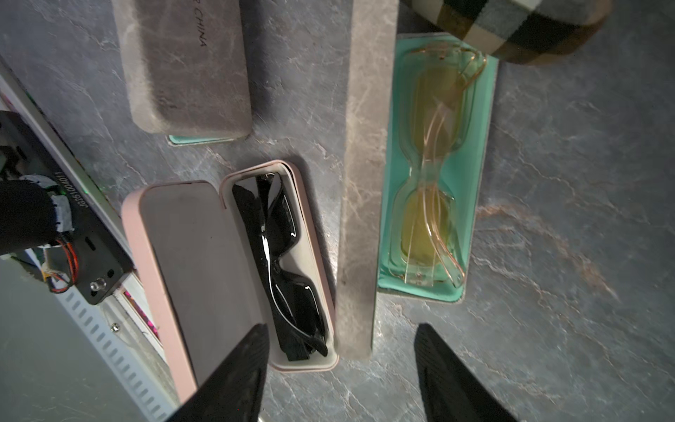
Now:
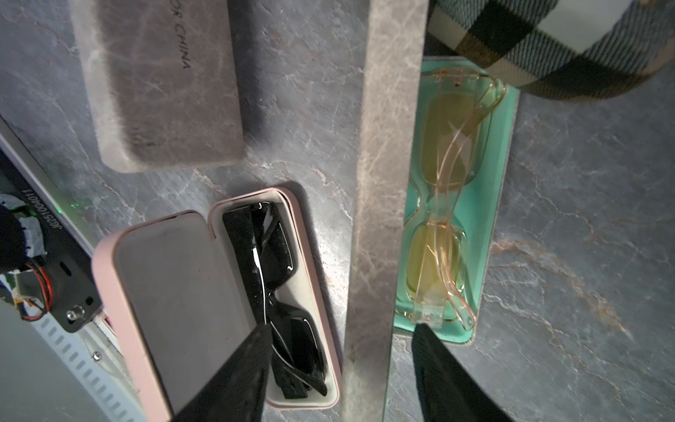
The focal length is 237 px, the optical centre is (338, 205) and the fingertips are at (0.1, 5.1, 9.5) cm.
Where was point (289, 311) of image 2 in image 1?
[293, 278]
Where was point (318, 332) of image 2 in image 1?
[319, 299]
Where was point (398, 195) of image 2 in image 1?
[380, 133]
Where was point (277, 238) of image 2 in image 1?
[281, 207]
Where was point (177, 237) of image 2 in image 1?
[192, 204]
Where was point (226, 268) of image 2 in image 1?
[235, 238]
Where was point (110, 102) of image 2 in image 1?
[142, 68]
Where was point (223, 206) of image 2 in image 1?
[232, 179]
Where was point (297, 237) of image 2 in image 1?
[300, 206]
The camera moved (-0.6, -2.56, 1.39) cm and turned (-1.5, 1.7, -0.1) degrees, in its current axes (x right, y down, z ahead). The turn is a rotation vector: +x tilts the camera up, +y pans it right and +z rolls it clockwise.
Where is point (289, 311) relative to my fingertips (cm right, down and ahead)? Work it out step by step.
Same point in image 1: (293, 278)
Lens distortion: small
Without the rotation = (293, 278) rotated by (1.5, -1.7, 0.1) degrees = (286, 272)
Shift in y = 272 - 311 = -39 px
Pixels from centre = 272 - 205 = 67 px
Depth = (focal length × move down - pixels from centre × move ahead) / shift = (237 × (-2.56) - 67 × 1.39) / (-39) = (-606.72 - 93.13) / (-39) = -699.85 / (-39) = 17.9 cm
Right of the camera ≈ -3.7 cm
Down from the camera ≈ 7.5 cm
Offset = (right, down, depth) - fingertips = (-3.7, 7.5, 17.9) - (0.1, 5.1, 9.5) = (-3.8, 2.4, 8.4) cm
Between the fingers? no
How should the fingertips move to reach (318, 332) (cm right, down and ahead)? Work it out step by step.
Same point in image 1: (319, 299)
Lens distortion: small
Without the rotation = (319, 299) rotated by (1.5, -1.7, 0.1) degrees = (312, 292)
Shift in y = 292 - 332 = -40 px
Pixels from centre = 292 - 205 = 87 px
Depth = (focal length × move down - pixels from centre × move ahead) / shift = (237 × (-2.56) - 87 × 1.39) / (-40) = (-606.72 - 120.93) / (-40) = -727.65 / (-40) = 18.2 cm
Right of the camera ≈ -1.6 cm
Down from the camera ≈ 9.2 cm
Offset = (right, down, depth) - fingertips = (-1.6, 9.2, 18.2) - (0.1, 5.1, 9.5) = (-1.7, 4.1, 8.7) cm
Between the fingers? no
